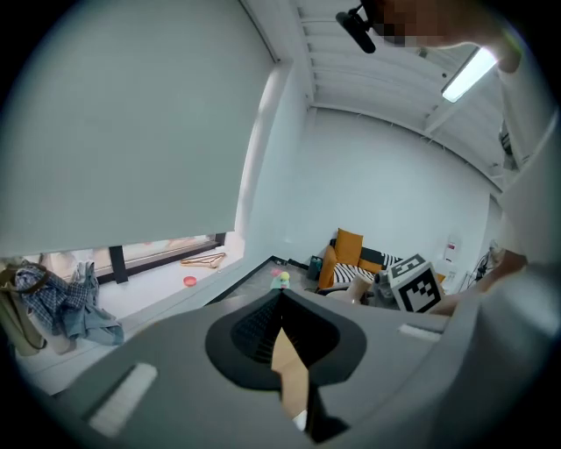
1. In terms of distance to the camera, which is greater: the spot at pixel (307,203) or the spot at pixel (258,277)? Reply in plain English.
Checking the spot at pixel (307,203) against the spot at pixel (258,277), the farther from the camera turns out to be the spot at pixel (307,203).
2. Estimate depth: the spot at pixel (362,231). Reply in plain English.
The camera sees the spot at pixel (362,231) at a depth of 1.85 meters.
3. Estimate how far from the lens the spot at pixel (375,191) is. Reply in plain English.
The depth of the spot at pixel (375,191) is 1.75 meters.
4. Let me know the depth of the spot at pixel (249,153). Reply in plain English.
The distance from the camera to the spot at pixel (249,153) comes out to 1.12 meters.
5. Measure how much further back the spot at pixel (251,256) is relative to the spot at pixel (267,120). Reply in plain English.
The offset in depth of the spot at pixel (251,256) relative to the spot at pixel (267,120) is 0.37 meters.
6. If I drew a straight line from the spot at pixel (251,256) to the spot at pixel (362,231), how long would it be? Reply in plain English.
Straight-line distance, the spot at pixel (251,256) to the spot at pixel (362,231): 1.66 meters.
